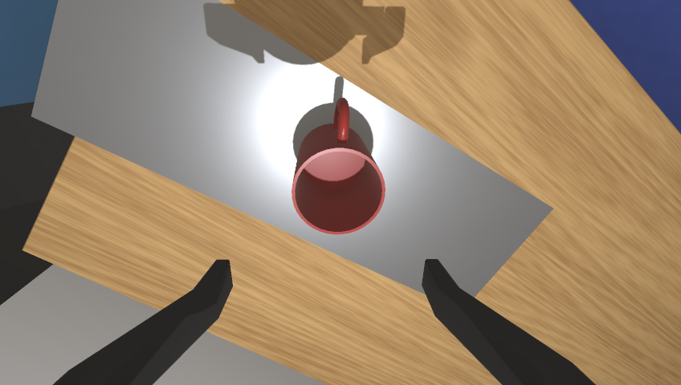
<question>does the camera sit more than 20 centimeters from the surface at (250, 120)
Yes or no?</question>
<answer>Yes</answer>
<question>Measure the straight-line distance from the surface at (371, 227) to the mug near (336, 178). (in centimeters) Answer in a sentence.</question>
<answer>The distance of the surface at (371, 227) from the mug near (336, 178) is about 8.9 centimeters.</answer>
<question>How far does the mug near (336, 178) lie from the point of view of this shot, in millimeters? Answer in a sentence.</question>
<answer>The range from the camera to the mug near (336, 178) is 401 millimeters.</answer>
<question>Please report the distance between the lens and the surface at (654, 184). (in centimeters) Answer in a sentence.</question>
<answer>The surface at (654, 184) is at a depth of 44.4 centimeters.</answer>
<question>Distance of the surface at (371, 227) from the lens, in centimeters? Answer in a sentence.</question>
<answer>The distance between the lens and the surface at (371, 227) is 43.7 centimeters.</answer>
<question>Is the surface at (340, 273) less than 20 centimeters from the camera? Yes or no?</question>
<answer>No</answer>
